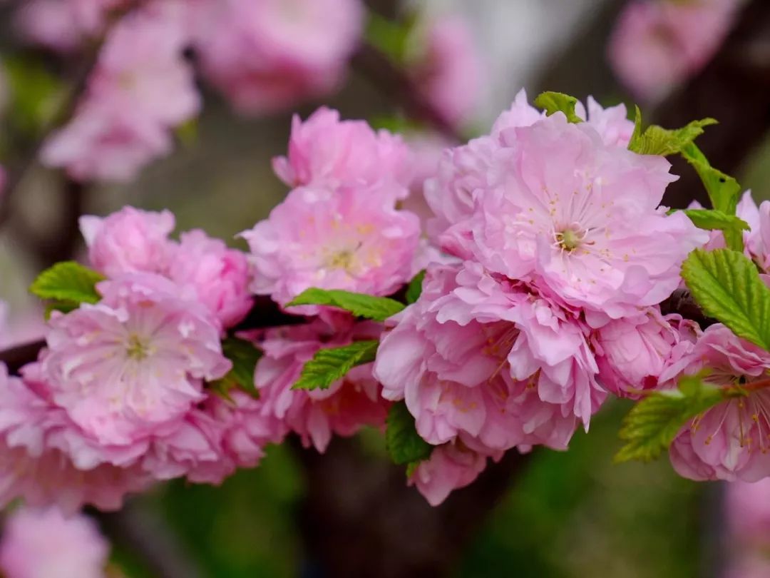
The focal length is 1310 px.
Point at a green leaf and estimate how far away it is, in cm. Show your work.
Position in the image: (349, 302)
Edge pixels: (296, 297), (401, 309)
Size in the image = √((401 − 296)² + (309 − 297)²) = 106 px
Actual size ≈ 1.7 cm
Depth = focal length × actual size / size in the image = 1310 × 1.7 / 106 = 21.0 cm
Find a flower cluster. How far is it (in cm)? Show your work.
Position in the image: (537, 290)
Edge pixels: (433, 500), (624, 112)
Size in the image = √((624 − 433)² + (500 − 112)²) = 432 px
Actual size ≈ 6.7 cm
Depth = focal length × actual size / size in the image = 1310 × 6.7 / 432 = 20.3 cm
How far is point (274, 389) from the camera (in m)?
0.231
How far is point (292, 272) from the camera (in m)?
0.227
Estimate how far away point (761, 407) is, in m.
0.211
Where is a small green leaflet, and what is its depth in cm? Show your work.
Position in the image: (666, 417)
Edge pixels: (614, 459), (738, 387)
Size in the image = √((738 − 614)² + (459 − 387)²) = 143 px
Actual size ≈ 2.1 cm
Depth = focal length × actual size / size in the image = 1310 × 2.1 / 143 = 19.2 cm
